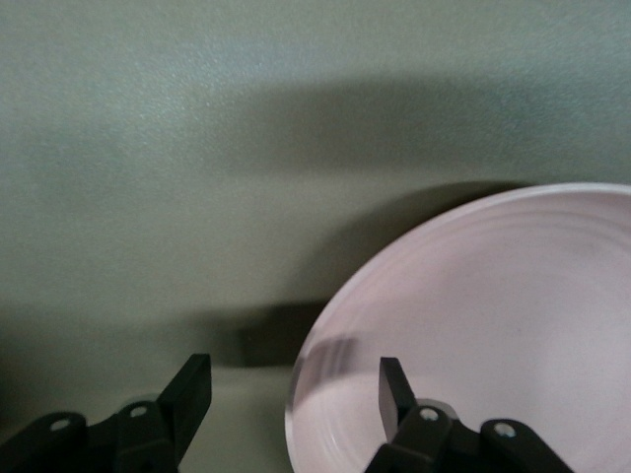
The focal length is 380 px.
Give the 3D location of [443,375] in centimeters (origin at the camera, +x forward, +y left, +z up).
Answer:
(17.2, -5.6, -6.1)

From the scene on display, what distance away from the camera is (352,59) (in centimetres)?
13.5

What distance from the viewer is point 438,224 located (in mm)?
131

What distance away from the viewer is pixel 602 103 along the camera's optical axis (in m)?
0.139

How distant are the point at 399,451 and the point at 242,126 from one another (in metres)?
0.117

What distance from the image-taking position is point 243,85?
0.452ft

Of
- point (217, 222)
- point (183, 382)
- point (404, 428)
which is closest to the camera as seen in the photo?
point (404, 428)

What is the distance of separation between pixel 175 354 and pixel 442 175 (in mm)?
139

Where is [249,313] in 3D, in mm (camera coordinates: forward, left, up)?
(167, 30, -32)

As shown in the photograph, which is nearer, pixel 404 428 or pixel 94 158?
pixel 404 428

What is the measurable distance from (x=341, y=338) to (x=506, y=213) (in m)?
0.082

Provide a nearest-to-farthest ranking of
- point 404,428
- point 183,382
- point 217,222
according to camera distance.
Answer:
point 404,428
point 183,382
point 217,222

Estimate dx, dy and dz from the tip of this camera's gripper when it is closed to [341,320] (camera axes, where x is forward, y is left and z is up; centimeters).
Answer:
(-1.1, -2.0, 3.0)

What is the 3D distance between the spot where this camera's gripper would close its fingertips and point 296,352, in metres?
0.015

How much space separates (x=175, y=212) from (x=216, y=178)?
22 mm

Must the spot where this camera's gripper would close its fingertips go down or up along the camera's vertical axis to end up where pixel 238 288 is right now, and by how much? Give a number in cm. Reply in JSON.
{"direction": "up", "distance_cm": 4.2}

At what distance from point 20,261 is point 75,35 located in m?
0.094

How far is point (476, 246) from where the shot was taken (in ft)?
0.493

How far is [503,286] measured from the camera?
0.158 meters

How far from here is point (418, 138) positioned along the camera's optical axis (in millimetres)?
143

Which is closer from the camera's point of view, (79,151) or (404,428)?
(404,428)

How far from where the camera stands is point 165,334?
0.559ft

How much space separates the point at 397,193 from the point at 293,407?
95 millimetres

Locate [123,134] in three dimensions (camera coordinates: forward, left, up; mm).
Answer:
(143, 74, 40)

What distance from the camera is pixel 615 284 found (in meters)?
0.156

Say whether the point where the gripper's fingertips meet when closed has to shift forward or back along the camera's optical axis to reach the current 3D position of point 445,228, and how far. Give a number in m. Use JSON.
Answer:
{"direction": "back", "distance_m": 0.023}

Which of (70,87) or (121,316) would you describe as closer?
(70,87)
